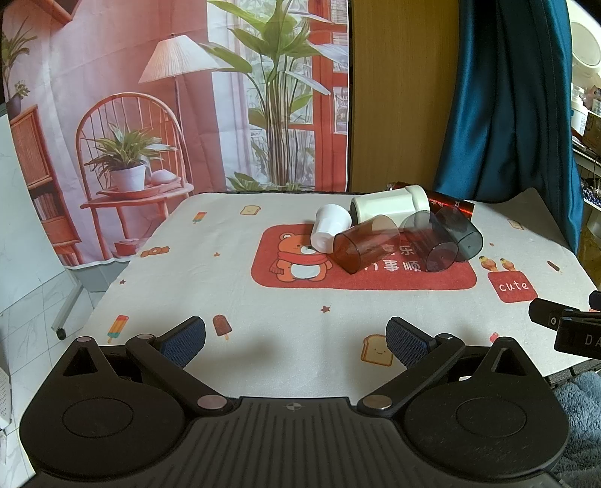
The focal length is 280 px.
What distance is the table mat at (x=233, y=300) from the camera at?
14.9 inches
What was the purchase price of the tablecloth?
The purchase price of the tablecloth cannot be determined from the photo.
How far from the camera would you say the small white cup at (x=329, y=227) is?
17.2 inches
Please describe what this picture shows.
The picture shows a black two-fingered gripper facing a table with a cartoon-printed cover, on which several cups lie in a cluster, with a printed backdrop of a pink room and a curtain behind it.
More than 20 inches between the camera and the spot at pixel (x=93, y=246)? Yes or no?
Yes
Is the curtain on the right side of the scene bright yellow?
No, it is dark teal-blue.
